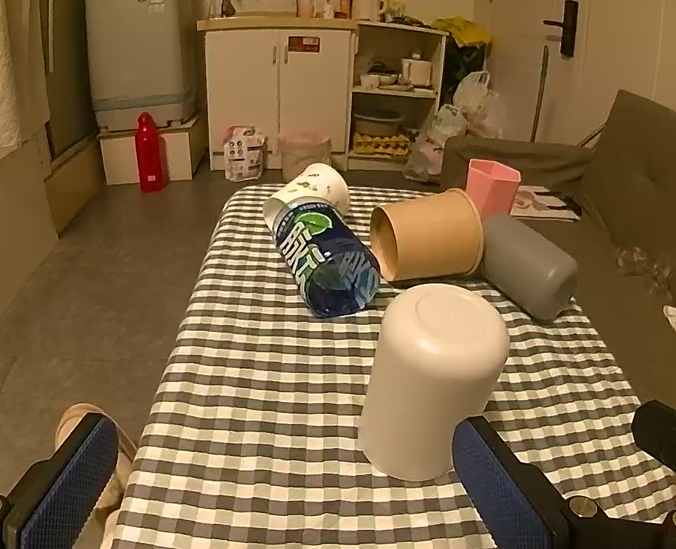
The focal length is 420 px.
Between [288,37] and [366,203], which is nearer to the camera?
[366,203]

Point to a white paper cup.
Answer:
(317, 186)

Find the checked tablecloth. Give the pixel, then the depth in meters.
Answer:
[286, 488], 0.216 meters

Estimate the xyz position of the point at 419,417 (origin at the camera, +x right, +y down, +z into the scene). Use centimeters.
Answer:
(4.3, 7.1, 19.9)

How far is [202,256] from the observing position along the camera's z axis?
1390 millimetres

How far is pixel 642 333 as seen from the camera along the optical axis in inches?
28.07

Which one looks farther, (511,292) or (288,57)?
(288,57)

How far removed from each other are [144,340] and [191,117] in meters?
1.34

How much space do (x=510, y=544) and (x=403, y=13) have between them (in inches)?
100.75

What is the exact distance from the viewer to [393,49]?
2.05 metres

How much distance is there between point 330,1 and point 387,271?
195.4cm

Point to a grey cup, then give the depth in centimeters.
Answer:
[528, 264], 36.2 centimeters

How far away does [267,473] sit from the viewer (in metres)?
0.22

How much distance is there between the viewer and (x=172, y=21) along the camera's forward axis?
4.989 ft

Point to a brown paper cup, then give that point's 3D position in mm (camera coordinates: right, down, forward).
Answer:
(429, 244), at (83, -28, 373)

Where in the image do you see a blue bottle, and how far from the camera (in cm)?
(324,261), 31.7 cm

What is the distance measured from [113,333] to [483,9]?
245.8 cm

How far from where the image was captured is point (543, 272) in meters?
0.35

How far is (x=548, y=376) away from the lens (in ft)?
1.02

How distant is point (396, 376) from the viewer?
198mm

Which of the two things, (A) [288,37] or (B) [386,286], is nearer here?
(B) [386,286]

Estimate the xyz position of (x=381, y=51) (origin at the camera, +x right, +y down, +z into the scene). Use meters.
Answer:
(0.270, -1.211, 2.049)
